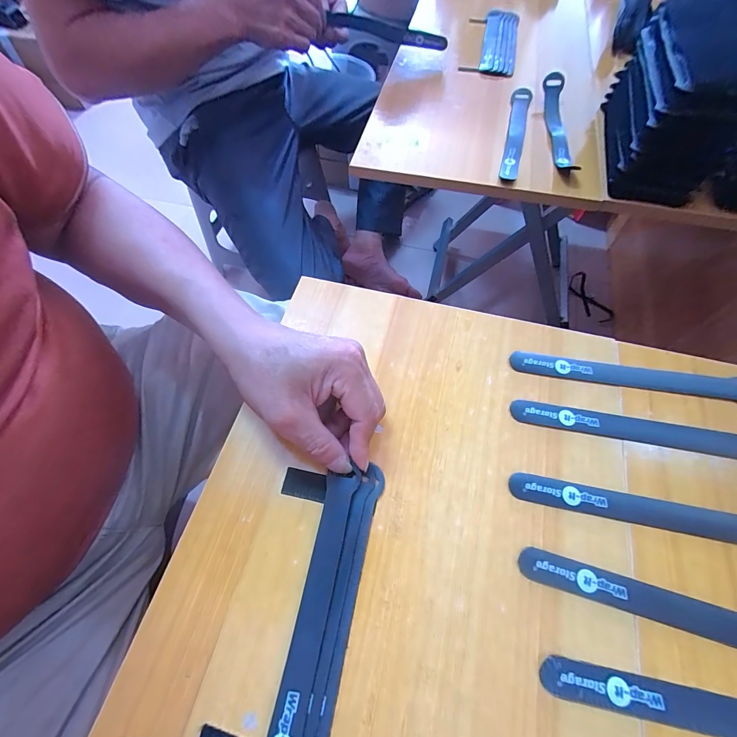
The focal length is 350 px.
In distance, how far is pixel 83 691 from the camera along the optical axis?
0.271 m

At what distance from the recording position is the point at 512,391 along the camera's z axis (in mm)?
288

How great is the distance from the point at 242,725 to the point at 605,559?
0.243m

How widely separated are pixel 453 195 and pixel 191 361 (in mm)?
962

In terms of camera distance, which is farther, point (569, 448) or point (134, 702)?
point (569, 448)

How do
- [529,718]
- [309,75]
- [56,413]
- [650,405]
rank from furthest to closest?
[309,75] → [650,405] → [56,413] → [529,718]

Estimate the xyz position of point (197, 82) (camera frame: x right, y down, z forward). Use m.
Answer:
(-0.285, -0.478, 0.578)

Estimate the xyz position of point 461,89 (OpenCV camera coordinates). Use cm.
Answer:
(15.3, -45.8, 56.9)

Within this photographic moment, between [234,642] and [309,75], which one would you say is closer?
[234,642]

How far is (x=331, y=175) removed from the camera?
113.7 centimetres

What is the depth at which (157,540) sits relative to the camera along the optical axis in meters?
0.365

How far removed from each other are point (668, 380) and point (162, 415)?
468 millimetres

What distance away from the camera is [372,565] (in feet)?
0.761

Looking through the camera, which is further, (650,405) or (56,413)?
(650,405)

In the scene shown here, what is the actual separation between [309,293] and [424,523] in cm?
22.5

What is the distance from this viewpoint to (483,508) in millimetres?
248

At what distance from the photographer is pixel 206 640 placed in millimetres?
212

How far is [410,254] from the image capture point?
1.082 meters

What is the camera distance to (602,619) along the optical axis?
0.710ft

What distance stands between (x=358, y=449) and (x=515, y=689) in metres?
0.164

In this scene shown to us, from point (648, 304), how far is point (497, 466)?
0.974 metres

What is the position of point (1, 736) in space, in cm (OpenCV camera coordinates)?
(-25.6, 25.7, 24.2)

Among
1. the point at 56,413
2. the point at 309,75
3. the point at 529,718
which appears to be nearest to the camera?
the point at 529,718
